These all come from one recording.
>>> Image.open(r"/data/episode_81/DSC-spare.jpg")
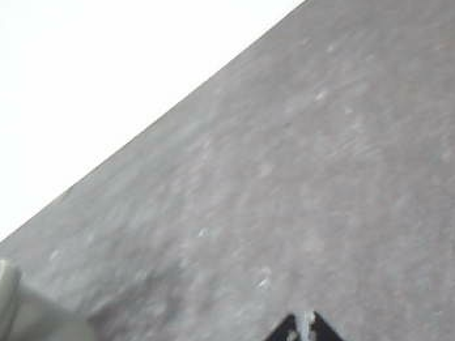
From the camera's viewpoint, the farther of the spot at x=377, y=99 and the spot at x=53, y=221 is the spot at x=53, y=221.
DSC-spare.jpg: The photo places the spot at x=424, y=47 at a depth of 17.1 inches.
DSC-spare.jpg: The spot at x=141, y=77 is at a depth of 32.3 inches.
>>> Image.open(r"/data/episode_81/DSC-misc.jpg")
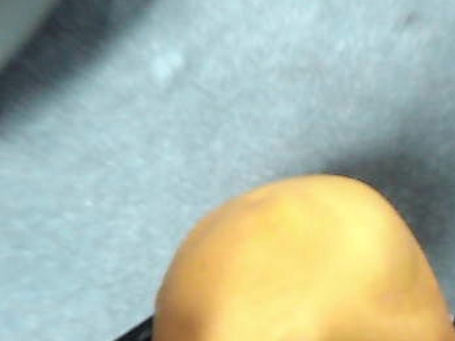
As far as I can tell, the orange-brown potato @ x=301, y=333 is 3.2 inches from the camera.
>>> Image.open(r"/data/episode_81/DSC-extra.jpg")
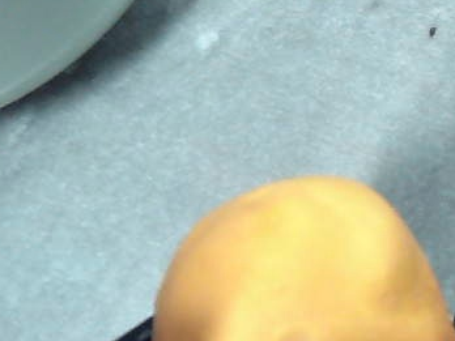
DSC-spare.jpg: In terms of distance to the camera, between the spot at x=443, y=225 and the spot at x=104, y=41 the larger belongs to the spot at x=104, y=41.
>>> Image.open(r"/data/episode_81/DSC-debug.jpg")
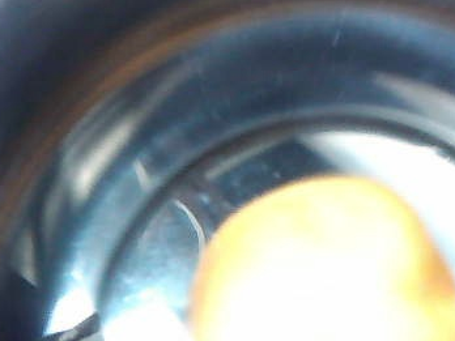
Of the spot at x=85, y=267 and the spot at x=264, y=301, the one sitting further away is the spot at x=85, y=267.
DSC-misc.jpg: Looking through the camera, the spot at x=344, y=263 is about 3.5 inches away.
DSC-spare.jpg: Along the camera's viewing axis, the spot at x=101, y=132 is 34.4 inches out.
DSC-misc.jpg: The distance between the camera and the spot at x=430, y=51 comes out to 6.1 inches.
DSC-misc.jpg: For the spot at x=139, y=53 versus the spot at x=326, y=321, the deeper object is the spot at x=139, y=53.
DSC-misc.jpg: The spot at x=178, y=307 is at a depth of 3.7 inches.
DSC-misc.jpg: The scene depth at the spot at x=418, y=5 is 6.2 inches.
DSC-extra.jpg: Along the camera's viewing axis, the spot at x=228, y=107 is 9.2 inches out.
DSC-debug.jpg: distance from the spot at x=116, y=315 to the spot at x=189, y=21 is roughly 3.2 inches
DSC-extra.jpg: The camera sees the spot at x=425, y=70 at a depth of 8.7 inches.
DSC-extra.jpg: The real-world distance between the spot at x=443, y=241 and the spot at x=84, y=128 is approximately 5.7 inches.
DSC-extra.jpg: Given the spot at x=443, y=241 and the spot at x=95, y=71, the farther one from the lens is the spot at x=95, y=71.
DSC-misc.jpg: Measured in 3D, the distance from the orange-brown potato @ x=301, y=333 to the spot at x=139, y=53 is 4.3 inches.
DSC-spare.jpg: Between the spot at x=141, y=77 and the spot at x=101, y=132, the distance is 4.3 inches.
